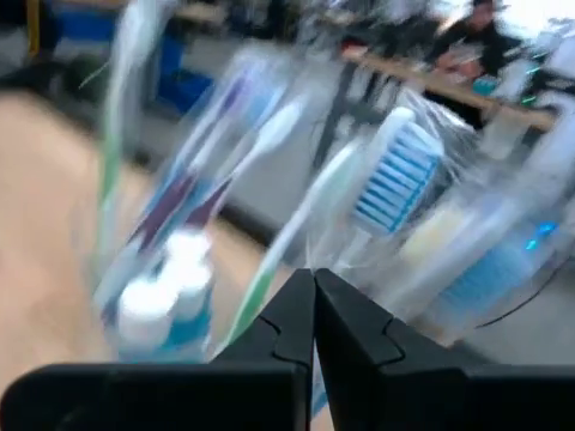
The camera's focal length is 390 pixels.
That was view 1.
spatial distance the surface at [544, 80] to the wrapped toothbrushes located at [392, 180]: 2.60m
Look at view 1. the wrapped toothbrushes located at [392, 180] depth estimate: 0.14m
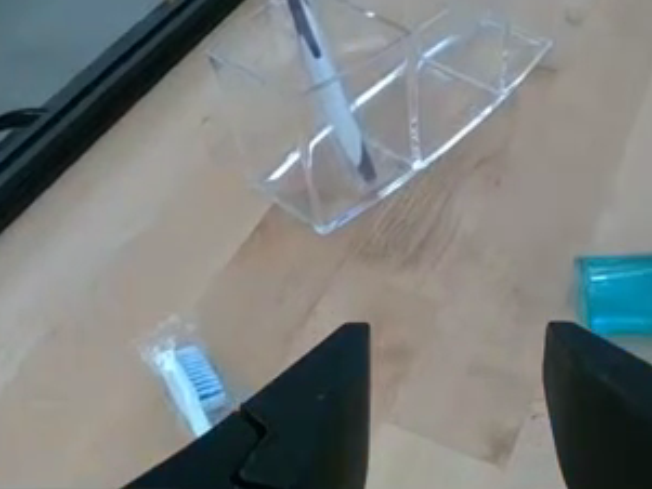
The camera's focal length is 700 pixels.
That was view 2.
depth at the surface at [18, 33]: 2.07m
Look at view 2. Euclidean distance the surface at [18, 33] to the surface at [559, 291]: 2.13m
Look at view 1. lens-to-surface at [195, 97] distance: 2.90m
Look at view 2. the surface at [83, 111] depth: 0.37m
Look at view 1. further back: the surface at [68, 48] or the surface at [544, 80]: the surface at [68, 48]
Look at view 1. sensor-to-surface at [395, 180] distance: 0.14m
